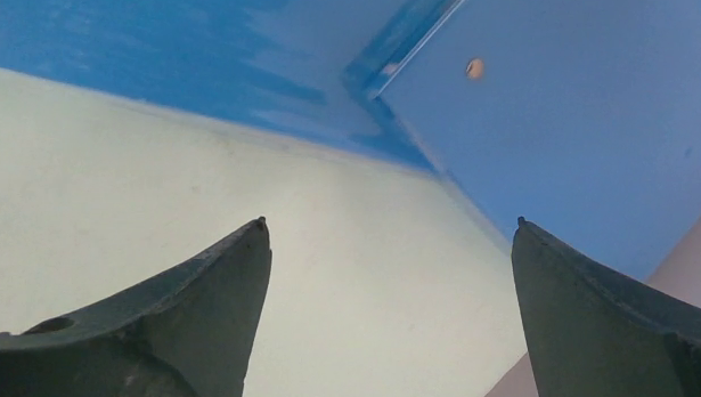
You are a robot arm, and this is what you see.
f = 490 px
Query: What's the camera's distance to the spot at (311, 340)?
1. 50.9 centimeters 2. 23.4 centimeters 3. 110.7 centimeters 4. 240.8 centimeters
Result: 2. 23.4 centimeters
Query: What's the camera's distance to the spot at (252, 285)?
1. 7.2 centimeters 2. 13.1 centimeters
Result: 2. 13.1 centimeters
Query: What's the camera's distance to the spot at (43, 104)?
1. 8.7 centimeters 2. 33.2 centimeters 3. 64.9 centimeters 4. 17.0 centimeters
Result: 4. 17.0 centimeters
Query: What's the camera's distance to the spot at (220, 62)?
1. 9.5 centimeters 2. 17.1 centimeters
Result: 2. 17.1 centimeters
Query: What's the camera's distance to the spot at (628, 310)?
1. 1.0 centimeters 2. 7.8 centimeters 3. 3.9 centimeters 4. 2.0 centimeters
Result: 2. 7.8 centimeters
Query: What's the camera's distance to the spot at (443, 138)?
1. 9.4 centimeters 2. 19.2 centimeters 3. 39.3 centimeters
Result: 2. 19.2 centimeters
